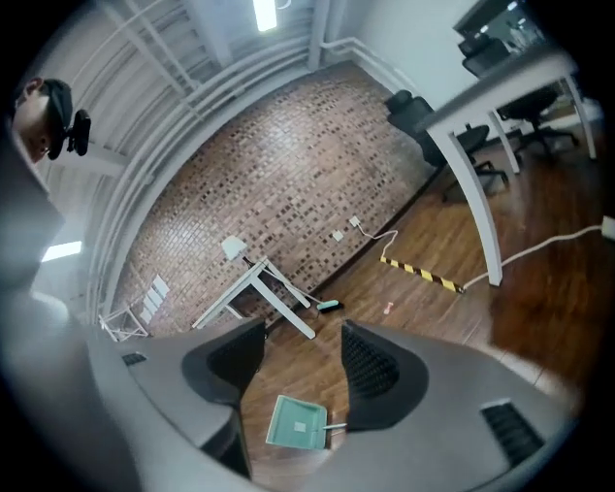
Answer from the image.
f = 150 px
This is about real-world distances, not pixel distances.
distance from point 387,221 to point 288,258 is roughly 1.26 m
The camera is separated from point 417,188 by 1.61 m.
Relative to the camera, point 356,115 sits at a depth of 1.45 m.
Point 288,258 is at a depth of 1.59 m.
